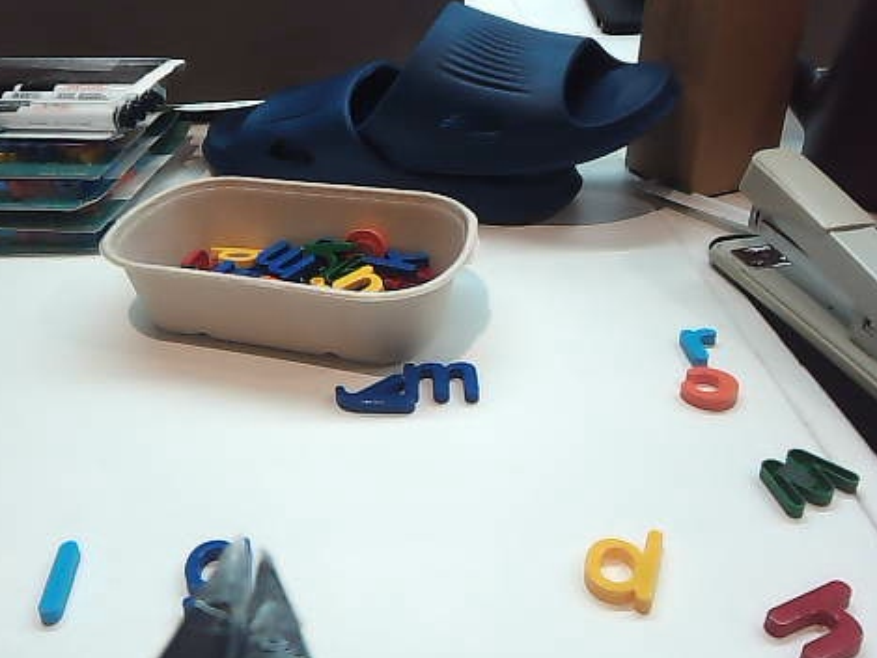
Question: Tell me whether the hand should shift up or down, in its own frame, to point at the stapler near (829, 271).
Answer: down

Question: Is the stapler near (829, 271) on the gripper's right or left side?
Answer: right

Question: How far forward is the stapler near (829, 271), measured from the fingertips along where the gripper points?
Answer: 26.5 cm

